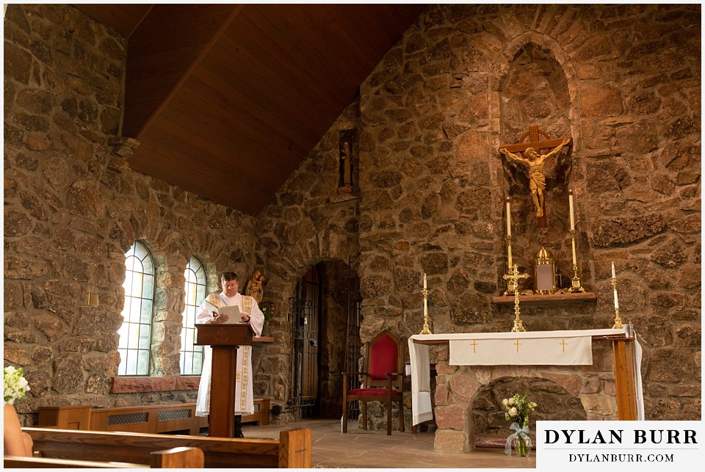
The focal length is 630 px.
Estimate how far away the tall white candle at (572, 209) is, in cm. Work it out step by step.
Opposite edges: (570, 190), (572, 232)
Physical span ≈ 41.8 cm
Span in the image = √((572 - 570)² + (232 - 190)²) = 42 px
Distance from the camera = focal length × physical span / span in the image = 630 × 41.8 / 42 = 627.0 cm
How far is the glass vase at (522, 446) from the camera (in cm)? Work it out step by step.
Opposite edges: (519, 434), (519, 456)
Physical span ≈ 16.5 cm
Span in the image = 456 - 434 = 22 px
Distance from the camera = focal length × physical span / span in the image = 630 × 16.5 / 22 = 472.5 cm
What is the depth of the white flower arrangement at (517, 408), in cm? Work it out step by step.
Opposite edges: (502, 405), (537, 405)
Physical span ≈ 26.3 cm
Span in the image = 537 - 502 = 35 px
Distance from the camera = focal length × physical span / span in the image = 630 × 26.3 / 35 = 473.4 cm
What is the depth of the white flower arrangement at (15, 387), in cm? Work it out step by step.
Opposite edges: (12, 366), (12, 404)
Physical span ≈ 14.0 cm
Span in the image = 404 - 366 = 38 px
Distance from the camera = focal length × physical span / span in the image = 630 × 14.0 / 38 = 232.1 cm
